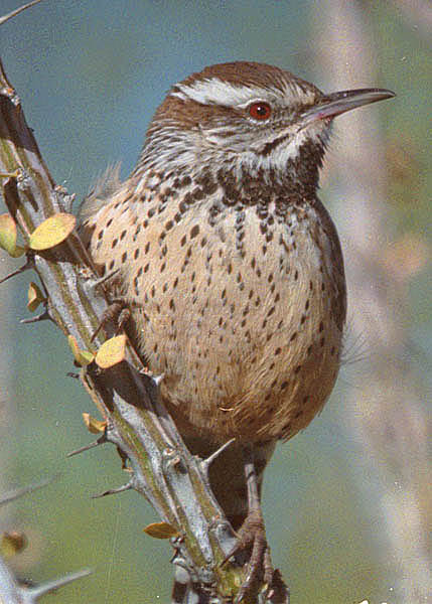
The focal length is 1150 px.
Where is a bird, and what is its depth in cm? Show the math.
Position in the image: (230, 267)
Edge pixels: (226, 65), (246, 589)
Apparent size = √((246 − 226)² + (589 − 65)²) = 524 px
Actual size ≈ 12.3 cm
Depth = focal length × actual size / apparent size = 1150 × 12.3 / 524 = 27.0 cm
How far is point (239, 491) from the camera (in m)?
0.313
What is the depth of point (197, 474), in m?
0.244
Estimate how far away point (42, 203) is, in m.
0.234
